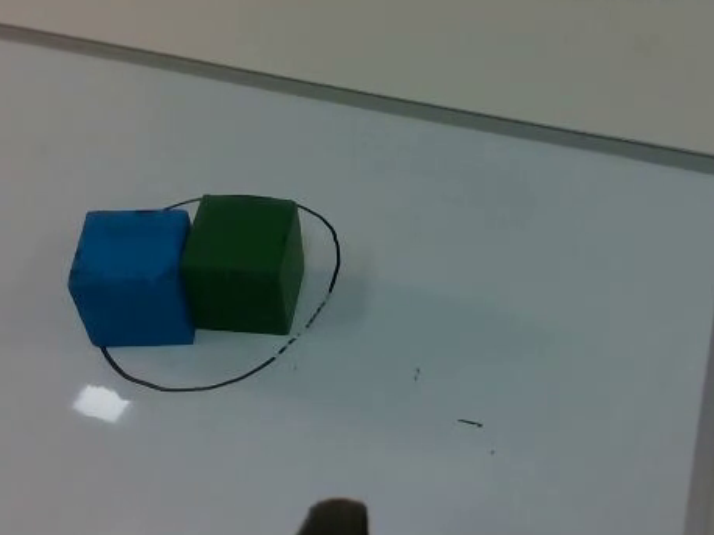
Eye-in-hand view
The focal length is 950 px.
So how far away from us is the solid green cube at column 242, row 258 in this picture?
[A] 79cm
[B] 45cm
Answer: [B] 45cm
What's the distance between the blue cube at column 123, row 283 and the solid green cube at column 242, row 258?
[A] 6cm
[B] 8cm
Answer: [A] 6cm
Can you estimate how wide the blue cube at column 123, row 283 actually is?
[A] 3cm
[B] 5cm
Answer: [B] 5cm
